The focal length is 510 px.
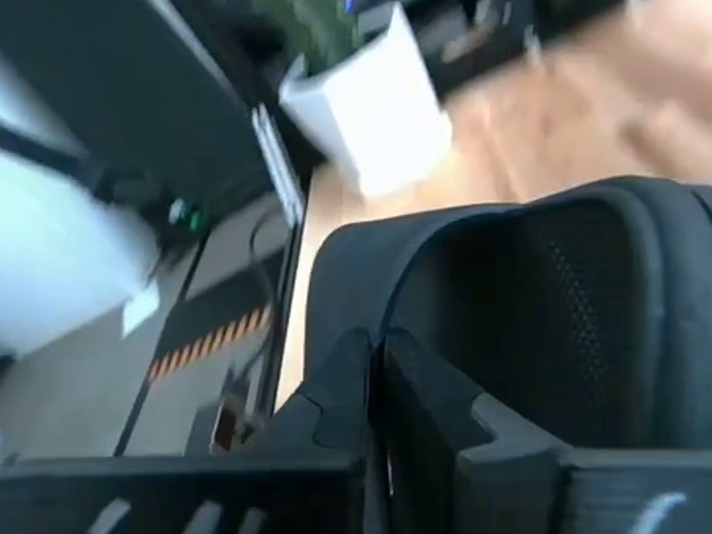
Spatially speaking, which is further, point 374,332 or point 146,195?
point 146,195

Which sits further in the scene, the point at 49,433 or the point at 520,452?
the point at 49,433

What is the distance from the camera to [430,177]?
52.4cm

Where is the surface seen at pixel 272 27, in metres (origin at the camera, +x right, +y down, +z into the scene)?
(-0.099, -0.282, 0.596)

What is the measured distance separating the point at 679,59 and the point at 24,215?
3112 millimetres

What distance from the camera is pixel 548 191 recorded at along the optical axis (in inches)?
16.15

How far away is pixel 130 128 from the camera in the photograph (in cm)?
238.9

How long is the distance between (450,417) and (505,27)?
25.69 inches

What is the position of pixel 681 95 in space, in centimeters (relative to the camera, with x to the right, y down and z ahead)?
(25.3, -13.4, 40.7)

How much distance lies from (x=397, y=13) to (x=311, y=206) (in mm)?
234

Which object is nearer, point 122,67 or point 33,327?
point 122,67

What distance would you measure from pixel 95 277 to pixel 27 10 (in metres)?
1.494

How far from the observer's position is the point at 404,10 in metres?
0.859

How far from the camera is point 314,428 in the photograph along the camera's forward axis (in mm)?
64

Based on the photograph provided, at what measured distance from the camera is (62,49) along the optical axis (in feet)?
7.089

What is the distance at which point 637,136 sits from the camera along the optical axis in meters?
0.401

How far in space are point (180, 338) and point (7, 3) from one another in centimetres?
161.9

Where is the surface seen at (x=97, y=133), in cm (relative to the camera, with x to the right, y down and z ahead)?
(-124.7, -64.2, 239.1)

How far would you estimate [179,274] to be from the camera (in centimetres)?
294.7

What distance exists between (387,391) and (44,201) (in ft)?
10.253

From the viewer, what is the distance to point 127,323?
9.416 ft

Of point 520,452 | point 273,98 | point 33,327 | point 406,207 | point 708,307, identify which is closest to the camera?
point 520,452

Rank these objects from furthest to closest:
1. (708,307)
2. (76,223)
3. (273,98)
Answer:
(76,223)
(273,98)
(708,307)
